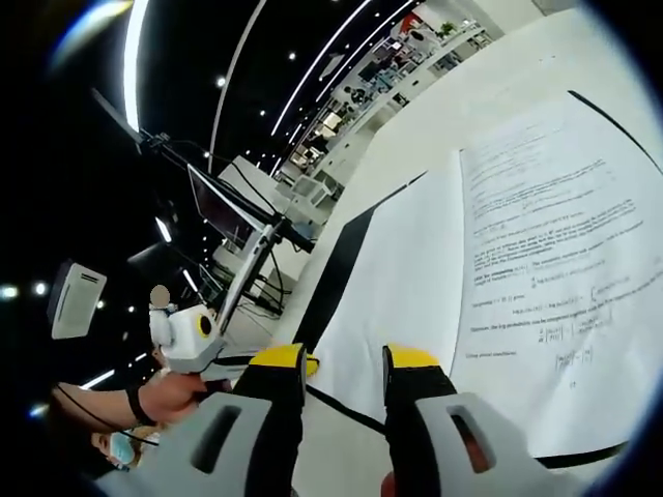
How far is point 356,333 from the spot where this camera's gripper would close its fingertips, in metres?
0.09

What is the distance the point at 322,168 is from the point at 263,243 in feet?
8.79

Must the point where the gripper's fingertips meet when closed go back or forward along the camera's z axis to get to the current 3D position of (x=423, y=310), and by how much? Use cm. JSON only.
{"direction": "forward", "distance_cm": 3.3}

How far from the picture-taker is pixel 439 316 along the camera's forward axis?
14.0 centimetres

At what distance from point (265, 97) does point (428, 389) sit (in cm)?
505.9

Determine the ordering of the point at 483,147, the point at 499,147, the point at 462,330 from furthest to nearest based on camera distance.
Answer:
the point at 483,147
the point at 499,147
the point at 462,330

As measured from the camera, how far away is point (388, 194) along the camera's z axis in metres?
0.37

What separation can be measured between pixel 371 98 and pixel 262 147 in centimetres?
302.2

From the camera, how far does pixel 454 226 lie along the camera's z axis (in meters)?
0.18

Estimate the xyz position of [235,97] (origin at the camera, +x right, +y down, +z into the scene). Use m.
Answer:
(-1.864, -2.784, 2.847)

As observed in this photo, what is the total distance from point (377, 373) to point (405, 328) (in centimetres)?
4.3

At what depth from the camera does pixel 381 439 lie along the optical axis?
0.371 feet

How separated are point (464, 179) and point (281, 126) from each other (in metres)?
5.79

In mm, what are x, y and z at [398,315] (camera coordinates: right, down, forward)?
(50, 53, 180)

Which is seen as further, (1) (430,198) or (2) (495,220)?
(1) (430,198)

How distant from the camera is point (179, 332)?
176 mm

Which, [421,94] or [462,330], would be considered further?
[421,94]

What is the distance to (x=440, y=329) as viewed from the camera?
13.2 cm

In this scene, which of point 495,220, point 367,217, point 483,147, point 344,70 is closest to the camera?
point 495,220

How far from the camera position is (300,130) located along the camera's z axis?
494.4cm

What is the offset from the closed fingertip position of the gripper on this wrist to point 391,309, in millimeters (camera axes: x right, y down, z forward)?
(43, -11, 68)

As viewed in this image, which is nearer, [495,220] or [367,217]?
[495,220]

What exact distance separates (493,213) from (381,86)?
590.5 cm

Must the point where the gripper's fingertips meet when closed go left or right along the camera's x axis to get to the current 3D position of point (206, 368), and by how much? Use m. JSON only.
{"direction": "left", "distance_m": 0.153}

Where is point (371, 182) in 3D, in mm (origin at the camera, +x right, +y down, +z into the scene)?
(75, -169, 500)

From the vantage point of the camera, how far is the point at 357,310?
0.24 meters

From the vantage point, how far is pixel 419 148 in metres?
0.38
